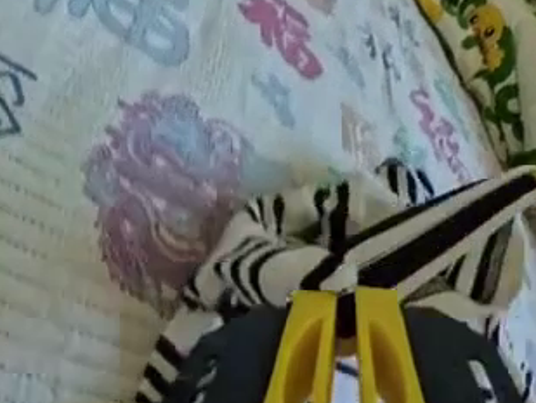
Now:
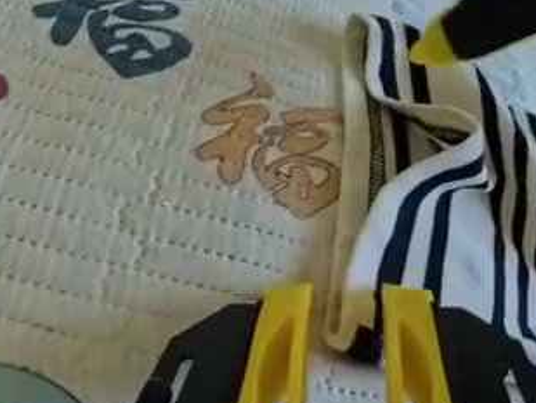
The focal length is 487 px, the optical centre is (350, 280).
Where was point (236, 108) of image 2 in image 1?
out of view
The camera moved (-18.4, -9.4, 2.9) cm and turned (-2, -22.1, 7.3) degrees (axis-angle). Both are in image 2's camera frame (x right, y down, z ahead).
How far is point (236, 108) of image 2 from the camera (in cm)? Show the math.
In image 1: out of view, so can't triangulate
Estimated depth ≈ 23.4 cm
